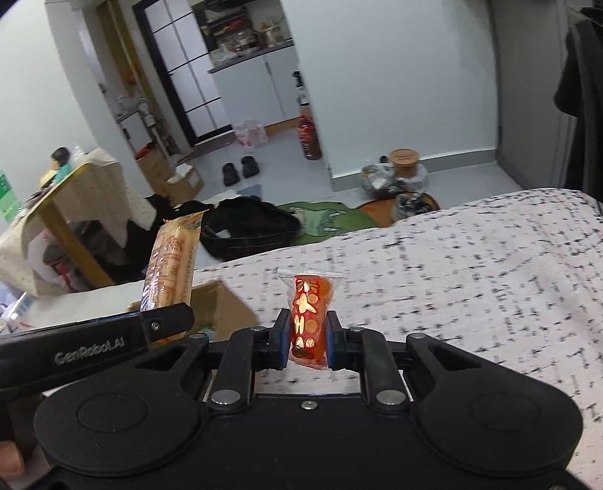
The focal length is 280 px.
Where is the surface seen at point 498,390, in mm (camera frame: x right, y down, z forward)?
(46, 34, 50)

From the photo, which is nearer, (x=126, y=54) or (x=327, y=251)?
(x=327, y=251)

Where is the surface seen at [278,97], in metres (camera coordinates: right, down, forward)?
(-0.254, -1.269, 2.119)

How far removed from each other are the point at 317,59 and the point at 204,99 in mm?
2074

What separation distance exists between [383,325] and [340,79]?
43.48 inches

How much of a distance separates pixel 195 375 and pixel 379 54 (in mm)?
1266

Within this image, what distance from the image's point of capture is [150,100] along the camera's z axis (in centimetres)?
235.7

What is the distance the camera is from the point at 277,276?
1.325 ft

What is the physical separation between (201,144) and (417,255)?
3015 mm

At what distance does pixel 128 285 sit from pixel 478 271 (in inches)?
24.30

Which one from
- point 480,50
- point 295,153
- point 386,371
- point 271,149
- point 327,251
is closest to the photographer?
point 386,371

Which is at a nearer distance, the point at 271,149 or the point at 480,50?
the point at 480,50

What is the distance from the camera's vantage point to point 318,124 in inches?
47.59

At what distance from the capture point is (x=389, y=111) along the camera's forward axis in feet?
3.721

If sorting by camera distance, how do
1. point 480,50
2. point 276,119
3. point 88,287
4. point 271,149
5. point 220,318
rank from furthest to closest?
point 276,119
point 271,149
point 88,287
point 480,50
point 220,318

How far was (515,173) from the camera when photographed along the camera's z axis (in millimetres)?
1066

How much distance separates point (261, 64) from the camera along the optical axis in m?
1.915

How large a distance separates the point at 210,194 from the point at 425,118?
54.30 inches

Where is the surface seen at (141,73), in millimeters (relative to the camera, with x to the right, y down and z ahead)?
(-1799, -1870, 2184)

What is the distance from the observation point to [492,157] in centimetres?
120.3

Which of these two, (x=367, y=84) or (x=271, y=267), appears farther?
(x=367, y=84)

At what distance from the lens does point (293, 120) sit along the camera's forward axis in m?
2.248

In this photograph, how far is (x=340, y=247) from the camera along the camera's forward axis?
15.81 inches
